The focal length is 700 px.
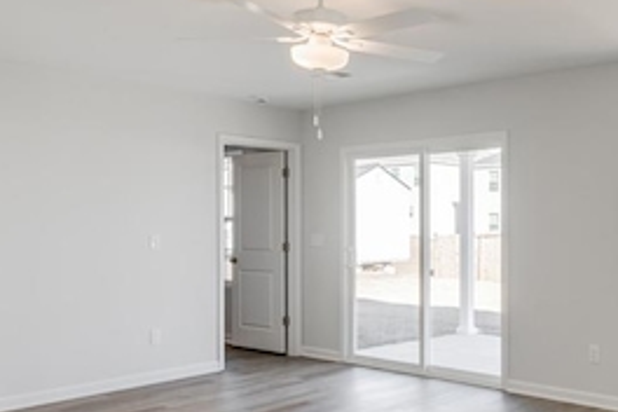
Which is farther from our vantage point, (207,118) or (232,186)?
(232,186)

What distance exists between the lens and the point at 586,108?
507cm

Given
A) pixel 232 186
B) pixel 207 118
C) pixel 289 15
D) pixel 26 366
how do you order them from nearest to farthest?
pixel 289 15, pixel 26 366, pixel 207 118, pixel 232 186

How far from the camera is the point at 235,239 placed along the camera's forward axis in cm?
812

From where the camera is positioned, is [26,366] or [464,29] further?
[26,366]

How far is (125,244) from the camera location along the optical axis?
633cm

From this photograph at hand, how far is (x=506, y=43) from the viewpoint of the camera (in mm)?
4582

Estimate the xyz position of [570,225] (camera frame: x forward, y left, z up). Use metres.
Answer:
(5.13, -2.01, -0.15)

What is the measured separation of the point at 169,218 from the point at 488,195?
2.84 meters

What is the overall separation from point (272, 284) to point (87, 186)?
2.32m

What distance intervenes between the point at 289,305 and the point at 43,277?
251cm

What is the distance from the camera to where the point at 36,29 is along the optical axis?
192 inches

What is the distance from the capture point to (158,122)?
653cm

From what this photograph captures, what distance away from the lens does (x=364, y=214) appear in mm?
6953

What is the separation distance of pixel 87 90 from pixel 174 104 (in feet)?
2.47

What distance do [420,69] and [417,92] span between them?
0.94 m

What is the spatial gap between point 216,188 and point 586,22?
388 cm

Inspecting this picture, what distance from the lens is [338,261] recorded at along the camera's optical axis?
707 cm

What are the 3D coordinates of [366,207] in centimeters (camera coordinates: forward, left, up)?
(693, -59, -2)

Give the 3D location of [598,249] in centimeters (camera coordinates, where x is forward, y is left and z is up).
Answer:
(495, -216, -32)

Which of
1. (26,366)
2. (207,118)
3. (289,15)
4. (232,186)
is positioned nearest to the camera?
(289,15)

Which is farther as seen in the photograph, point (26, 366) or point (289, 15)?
point (26, 366)

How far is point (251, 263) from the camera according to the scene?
26.0 feet
